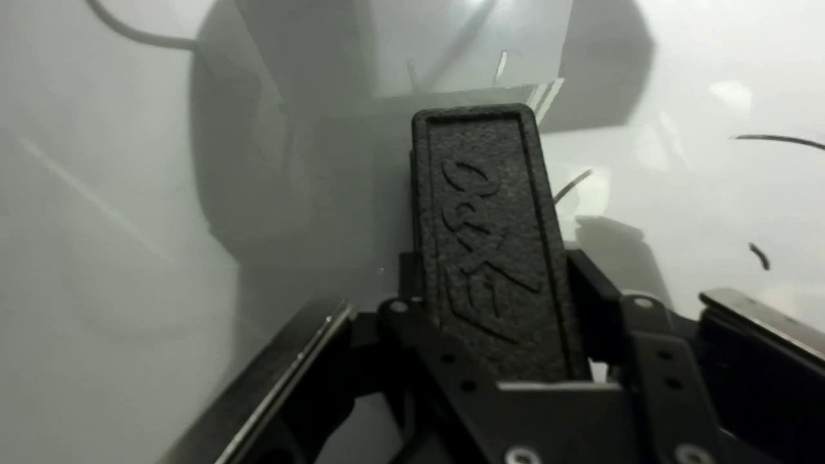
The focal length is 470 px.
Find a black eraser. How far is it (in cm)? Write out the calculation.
Location: (484, 225)
Opposite edges: (420, 262), (559, 234)
Size in pixels = √((559 - 420)² + (262 - 234)²) = 142 px
Actual size ≈ 4.8 cm
Distance from the camera = focal length · actual size / size in pixels = 470 · 4.8 / 142 = 15.9 cm
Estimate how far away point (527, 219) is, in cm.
16.5
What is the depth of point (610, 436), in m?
0.083
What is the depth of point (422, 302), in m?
0.141
